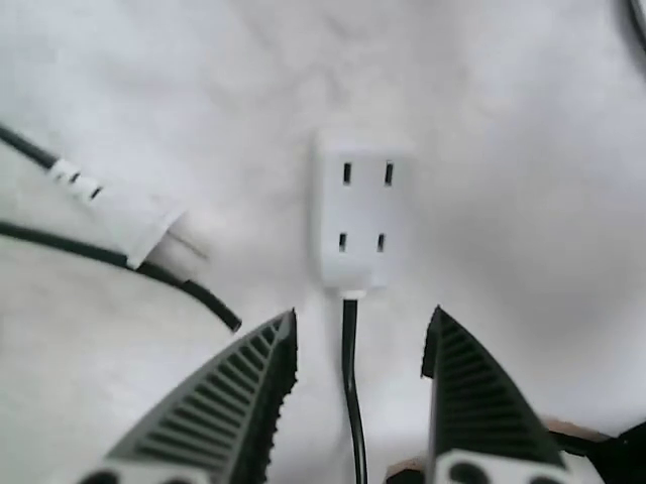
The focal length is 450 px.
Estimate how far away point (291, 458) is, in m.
0.22
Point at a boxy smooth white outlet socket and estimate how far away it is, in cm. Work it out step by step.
Pixel: (359, 214)
Endpoints: (313, 213), (409, 217)
Span in the image = sqrt((409 - 313)**2 + (217 - 213)**2) = 96 px
Actual span ~ 3.4 cm
Depth = focal length * actual span / span in the image = 450 * 3.4 / 96 = 15.9 cm
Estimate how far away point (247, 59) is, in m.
0.13
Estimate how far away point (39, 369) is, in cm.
18.7
